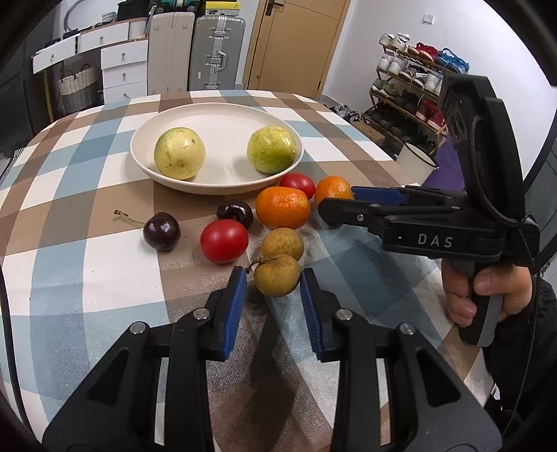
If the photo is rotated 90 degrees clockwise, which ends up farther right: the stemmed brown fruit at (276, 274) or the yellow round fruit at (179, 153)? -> The yellow round fruit
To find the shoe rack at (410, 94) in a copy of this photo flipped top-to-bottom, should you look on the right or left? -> Right
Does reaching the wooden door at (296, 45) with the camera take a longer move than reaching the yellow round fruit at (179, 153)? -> Yes
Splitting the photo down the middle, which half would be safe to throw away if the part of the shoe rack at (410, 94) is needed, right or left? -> Left
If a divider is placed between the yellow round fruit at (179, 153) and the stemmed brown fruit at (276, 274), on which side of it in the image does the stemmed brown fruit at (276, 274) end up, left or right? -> Right
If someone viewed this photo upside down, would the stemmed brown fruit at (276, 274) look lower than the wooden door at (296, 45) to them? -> No
